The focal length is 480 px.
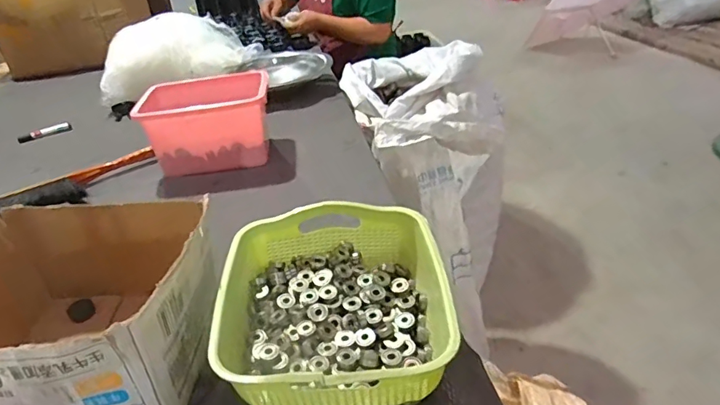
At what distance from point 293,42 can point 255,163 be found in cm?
103.5

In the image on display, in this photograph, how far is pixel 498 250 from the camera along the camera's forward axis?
164.6cm

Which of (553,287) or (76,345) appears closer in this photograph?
(76,345)

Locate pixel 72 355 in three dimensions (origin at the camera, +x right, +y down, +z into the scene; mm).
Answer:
(-238, 127, 375)

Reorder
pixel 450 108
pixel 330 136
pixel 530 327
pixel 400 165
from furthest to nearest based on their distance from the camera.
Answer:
1. pixel 530 327
2. pixel 450 108
3. pixel 330 136
4. pixel 400 165

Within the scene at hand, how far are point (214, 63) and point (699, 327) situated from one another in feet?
5.280

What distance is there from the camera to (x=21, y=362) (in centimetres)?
37.1

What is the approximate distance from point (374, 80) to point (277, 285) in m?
1.300

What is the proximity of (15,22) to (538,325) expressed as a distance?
2082 millimetres

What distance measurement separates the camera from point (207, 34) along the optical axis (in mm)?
1457

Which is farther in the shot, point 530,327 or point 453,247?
point 530,327

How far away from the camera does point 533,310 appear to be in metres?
1.594

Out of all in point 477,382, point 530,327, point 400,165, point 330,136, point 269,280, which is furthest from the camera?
point 530,327

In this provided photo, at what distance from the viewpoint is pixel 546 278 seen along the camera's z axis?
1.665 metres

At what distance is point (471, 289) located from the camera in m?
1.179

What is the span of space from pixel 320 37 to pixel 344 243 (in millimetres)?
1511

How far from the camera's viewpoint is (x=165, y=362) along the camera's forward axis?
44.3 centimetres

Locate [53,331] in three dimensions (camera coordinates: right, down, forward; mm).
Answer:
(-409, 172, 602)

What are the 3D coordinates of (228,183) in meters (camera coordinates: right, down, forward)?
(-0.270, -0.039, 0.960)

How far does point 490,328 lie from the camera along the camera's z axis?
1.605 m

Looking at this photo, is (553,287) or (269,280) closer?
(269,280)

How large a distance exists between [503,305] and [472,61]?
0.775 metres

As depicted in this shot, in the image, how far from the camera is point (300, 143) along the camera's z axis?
107.5 cm
